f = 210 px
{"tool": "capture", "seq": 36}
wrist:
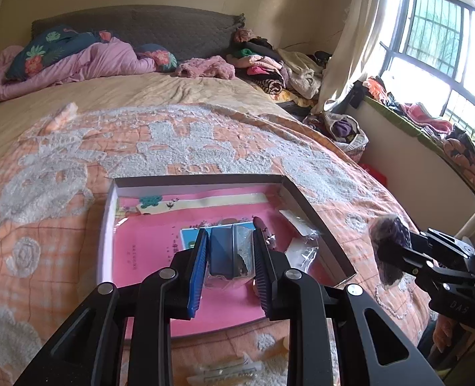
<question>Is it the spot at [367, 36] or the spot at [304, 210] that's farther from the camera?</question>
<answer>The spot at [367, 36]</answer>
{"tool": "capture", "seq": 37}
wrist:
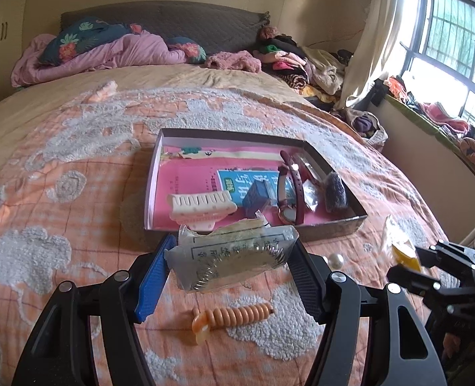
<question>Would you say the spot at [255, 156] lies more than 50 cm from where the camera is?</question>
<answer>No</answer>
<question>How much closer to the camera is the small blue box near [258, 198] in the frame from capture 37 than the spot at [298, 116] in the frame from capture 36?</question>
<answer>138.8 cm</answer>
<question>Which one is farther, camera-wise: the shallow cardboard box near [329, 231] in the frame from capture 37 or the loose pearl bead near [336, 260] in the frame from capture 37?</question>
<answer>The shallow cardboard box</answer>
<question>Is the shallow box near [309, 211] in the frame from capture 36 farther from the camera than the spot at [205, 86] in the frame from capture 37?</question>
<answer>No</answer>
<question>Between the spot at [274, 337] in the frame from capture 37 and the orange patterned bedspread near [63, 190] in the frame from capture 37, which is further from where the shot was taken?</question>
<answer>The orange patterned bedspread near [63, 190] in the frame from capture 37</answer>
